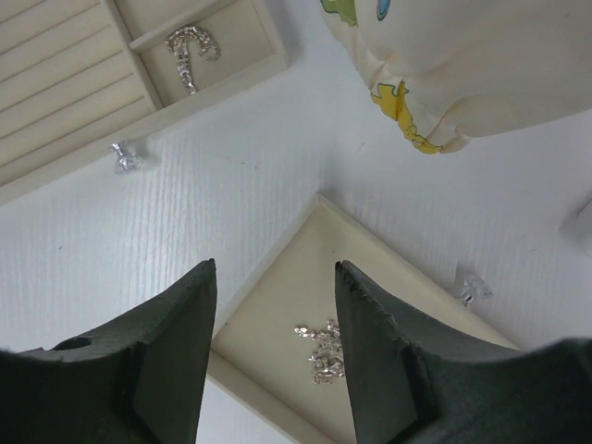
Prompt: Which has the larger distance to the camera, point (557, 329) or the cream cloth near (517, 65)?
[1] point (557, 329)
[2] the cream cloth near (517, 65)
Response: [1]

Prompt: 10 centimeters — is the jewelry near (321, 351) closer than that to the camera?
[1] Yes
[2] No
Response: [2]

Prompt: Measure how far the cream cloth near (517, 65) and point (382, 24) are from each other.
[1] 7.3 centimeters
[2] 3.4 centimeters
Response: [2]

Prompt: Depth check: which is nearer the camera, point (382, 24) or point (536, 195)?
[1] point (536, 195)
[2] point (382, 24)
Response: [2]

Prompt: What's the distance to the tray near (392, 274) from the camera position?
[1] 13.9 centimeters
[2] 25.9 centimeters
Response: [2]

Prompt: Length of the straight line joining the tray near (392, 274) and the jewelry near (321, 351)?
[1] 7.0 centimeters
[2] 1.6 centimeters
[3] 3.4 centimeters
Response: [1]

